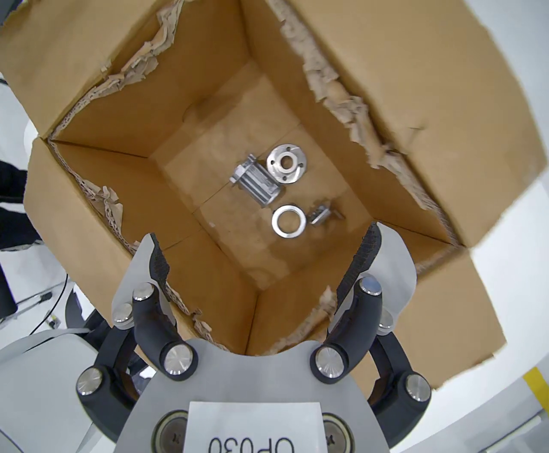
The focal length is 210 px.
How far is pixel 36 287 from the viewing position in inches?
44.04

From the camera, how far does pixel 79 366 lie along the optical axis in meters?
0.379

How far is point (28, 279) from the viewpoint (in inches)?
44.10
